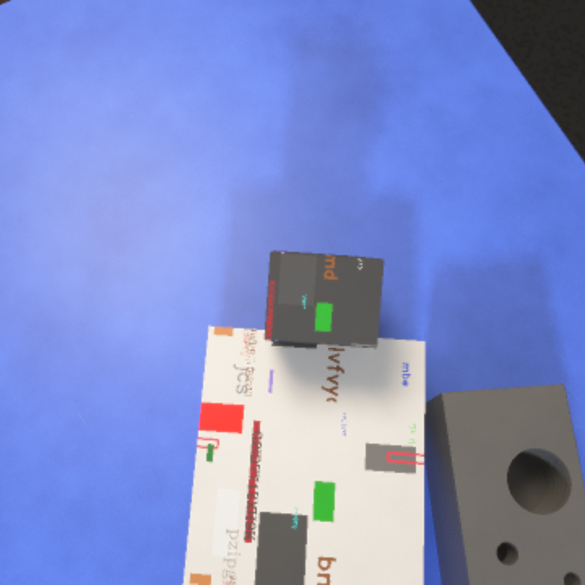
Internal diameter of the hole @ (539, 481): 0.025 m
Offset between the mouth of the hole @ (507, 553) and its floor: 0.013 m
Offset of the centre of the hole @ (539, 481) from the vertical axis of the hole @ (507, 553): 0.031 m
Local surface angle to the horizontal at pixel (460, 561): 89 deg
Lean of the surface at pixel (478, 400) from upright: 90 deg
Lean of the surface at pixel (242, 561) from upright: 90 deg
